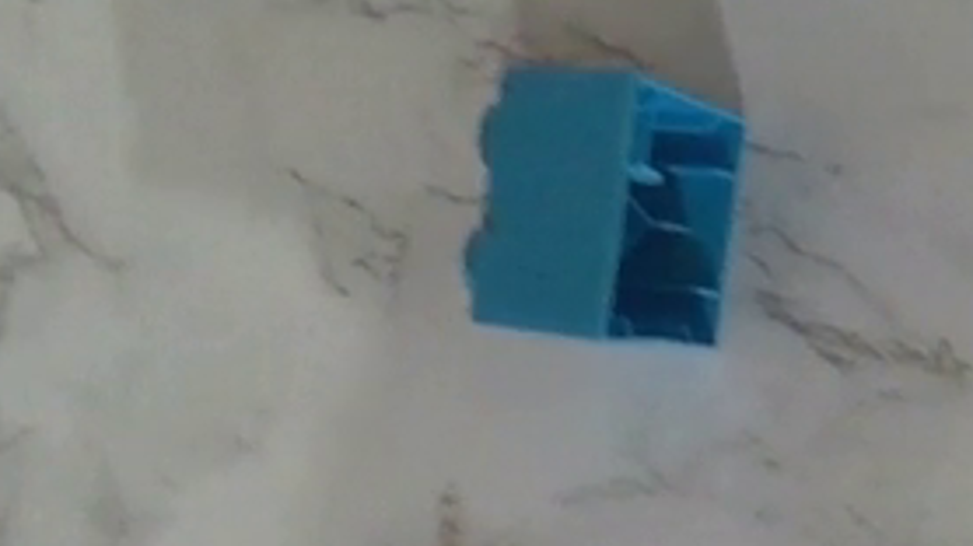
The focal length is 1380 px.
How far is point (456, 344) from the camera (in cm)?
20.7
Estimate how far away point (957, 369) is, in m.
0.170
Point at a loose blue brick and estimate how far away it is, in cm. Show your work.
Position in the image: (607, 208)
Opposite edges: (588, 336), (618, 72)
Size in pixels = √((618 − 588)² + (336 − 72)²) = 266 px
Actual size ≈ 3.1 cm
Depth = focal length × actual size ÷ size in pixels = 1380 × 3.1 ÷ 266 = 16.1 cm
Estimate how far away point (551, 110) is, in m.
0.163
